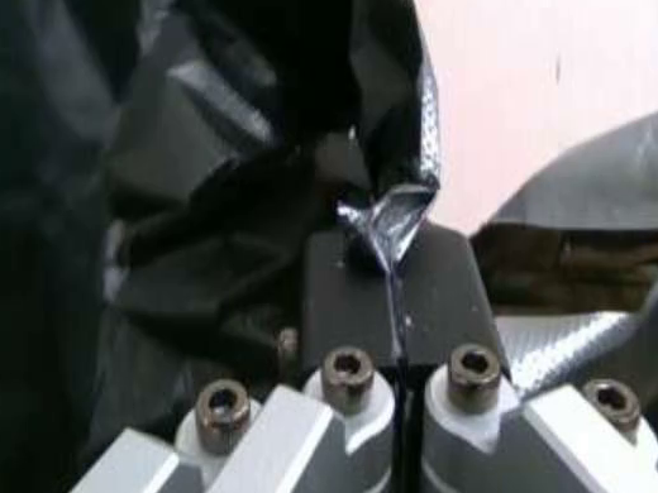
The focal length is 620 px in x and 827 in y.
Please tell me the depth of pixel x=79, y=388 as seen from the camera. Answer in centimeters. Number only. 32.5
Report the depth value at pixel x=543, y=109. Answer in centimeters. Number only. 55.2
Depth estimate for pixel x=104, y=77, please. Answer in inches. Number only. 12.7
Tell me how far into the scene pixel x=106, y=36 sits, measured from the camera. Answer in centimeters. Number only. 32.1
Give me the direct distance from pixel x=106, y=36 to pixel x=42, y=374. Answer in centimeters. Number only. 13.6
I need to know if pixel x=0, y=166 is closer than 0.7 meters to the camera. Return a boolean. True
